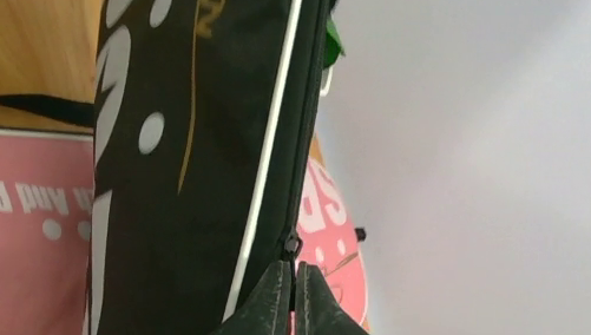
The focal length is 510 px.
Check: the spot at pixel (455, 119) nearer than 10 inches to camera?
no
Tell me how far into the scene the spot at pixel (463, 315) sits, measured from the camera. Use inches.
It's 28.1 inches away.
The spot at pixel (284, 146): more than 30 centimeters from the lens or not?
no
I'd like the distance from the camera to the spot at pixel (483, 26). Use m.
The spot at pixel (483, 26) sits about 0.739 meters away.
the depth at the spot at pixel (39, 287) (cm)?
26.3 centimeters, roughly.
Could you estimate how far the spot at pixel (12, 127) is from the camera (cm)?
Maybe 30.0 centimeters.
